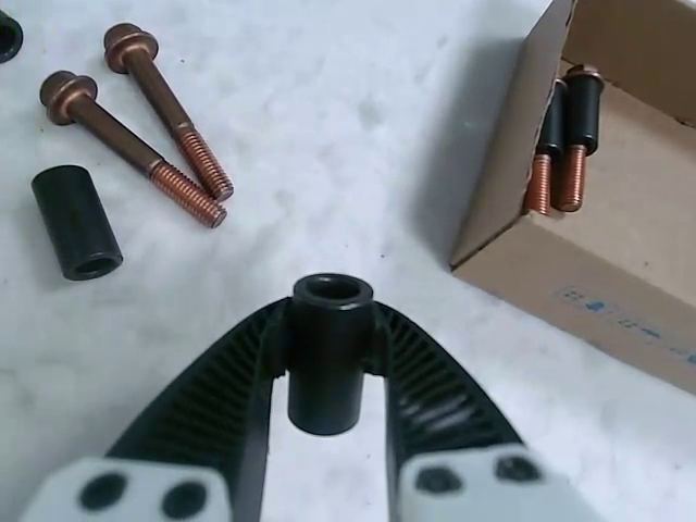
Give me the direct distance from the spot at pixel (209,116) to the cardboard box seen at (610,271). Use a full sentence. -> A straight line from the spot at pixel (209,116) to the cardboard box seen at (610,271) would be 149 millimeters long.
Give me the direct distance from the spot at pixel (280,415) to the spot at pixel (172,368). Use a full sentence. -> A straight line from the spot at pixel (280,415) to the spot at pixel (172,368) would be 36 millimeters long.
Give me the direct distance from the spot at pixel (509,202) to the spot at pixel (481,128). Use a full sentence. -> A straight line from the spot at pixel (509,202) to the spot at pixel (481,128) would be 77 millimeters long.
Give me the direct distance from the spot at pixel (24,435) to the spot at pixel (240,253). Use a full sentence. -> A straight line from the spot at pixel (24,435) to the spot at pixel (240,253) would be 80 millimeters long.
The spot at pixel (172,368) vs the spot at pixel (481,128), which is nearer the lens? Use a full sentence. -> Comparing how far the spot at pixel (172,368) and the spot at pixel (481,128) are from the camera, the nearer is the spot at pixel (172,368).
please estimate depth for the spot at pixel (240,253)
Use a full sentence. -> Looking through the camera, the spot at pixel (240,253) is about 170 millimeters away.
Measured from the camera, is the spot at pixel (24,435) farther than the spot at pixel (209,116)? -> no
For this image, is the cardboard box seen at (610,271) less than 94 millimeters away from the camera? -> no
